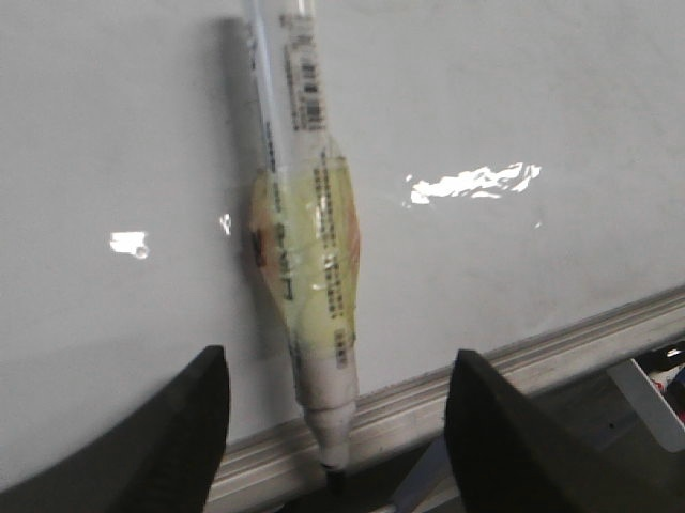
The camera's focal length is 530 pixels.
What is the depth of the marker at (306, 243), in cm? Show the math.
Real size ≈ 2.6 cm
Edges: (255, 252), (358, 234)
Size in pixels = sqrt((358 - 255)^2 + (252 - 234)^2) = 105 px
Distance from the camera = focal length * real size / size in pixels = 530 * 2.6 / 105 = 13.1 cm
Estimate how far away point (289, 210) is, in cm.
12.0
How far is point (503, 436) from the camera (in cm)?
8.3
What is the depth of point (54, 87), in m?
0.113
